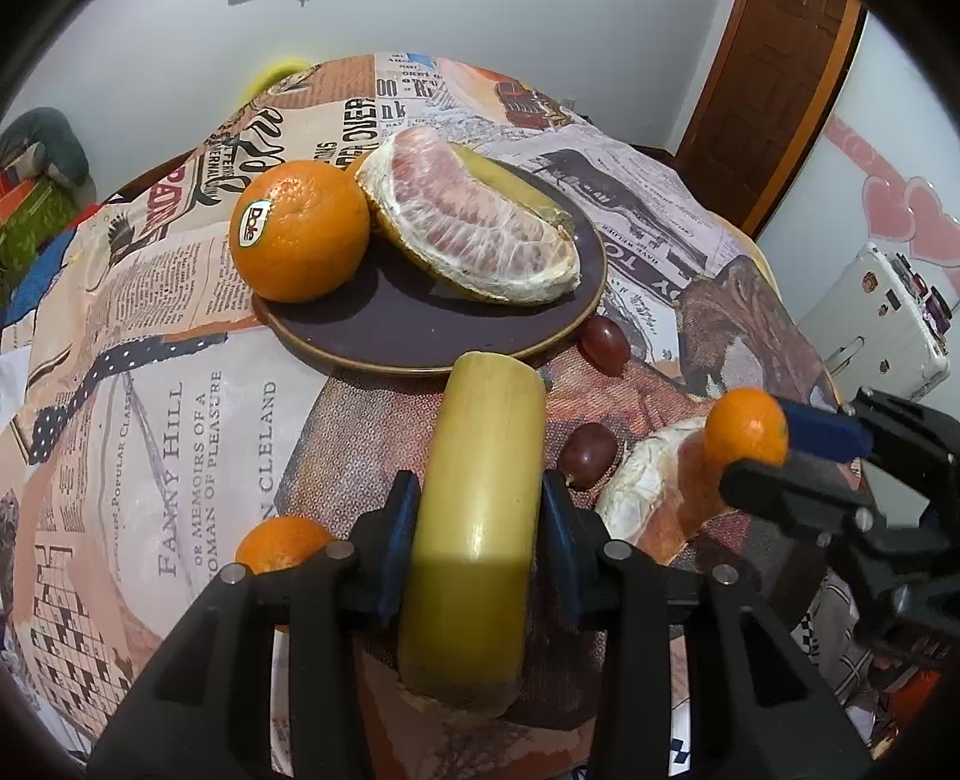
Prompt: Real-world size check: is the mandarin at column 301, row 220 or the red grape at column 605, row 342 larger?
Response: the mandarin

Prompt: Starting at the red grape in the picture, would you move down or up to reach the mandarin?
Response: up

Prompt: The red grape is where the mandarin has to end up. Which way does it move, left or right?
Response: right

